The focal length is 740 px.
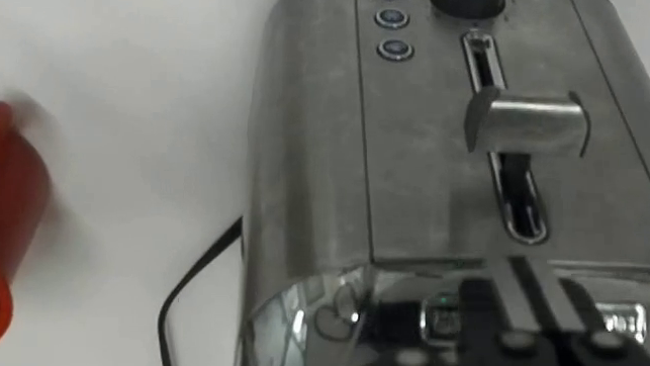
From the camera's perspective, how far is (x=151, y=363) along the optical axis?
45.7 cm

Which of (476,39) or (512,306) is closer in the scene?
(512,306)

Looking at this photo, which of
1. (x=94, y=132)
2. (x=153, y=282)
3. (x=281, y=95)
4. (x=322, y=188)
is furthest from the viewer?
(x=153, y=282)

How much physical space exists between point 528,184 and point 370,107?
2.01 inches

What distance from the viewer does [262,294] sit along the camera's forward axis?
17.9cm

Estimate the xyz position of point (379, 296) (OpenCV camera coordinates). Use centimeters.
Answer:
(1.3, 2.6, 16.8)

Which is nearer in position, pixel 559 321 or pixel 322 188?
pixel 559 321

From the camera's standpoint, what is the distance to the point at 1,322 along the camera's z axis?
1.051ft

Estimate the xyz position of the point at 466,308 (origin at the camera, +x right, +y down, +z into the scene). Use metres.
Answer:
(0.032, 0.028, 0.163)

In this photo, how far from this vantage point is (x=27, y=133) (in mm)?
355

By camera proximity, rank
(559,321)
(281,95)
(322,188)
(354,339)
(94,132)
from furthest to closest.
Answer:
(94,132) > (281,95) > (322,188) > (354,339) > (559,321)

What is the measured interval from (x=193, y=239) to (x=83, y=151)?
0.071 metres

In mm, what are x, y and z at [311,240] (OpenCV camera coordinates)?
(-3, 14, 179)

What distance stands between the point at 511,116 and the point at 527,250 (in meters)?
0.036

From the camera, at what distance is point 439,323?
16.7 centimetres

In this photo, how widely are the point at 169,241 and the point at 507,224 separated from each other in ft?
0.822

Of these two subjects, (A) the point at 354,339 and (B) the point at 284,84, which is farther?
(B) the point at 284,84

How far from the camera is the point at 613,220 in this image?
179 millimetres

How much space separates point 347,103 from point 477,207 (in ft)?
0.175

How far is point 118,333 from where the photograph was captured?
43.8 cm

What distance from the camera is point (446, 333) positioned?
6.54 inches

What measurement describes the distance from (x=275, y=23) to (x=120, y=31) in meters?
0.085

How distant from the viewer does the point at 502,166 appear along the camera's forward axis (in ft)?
0.633
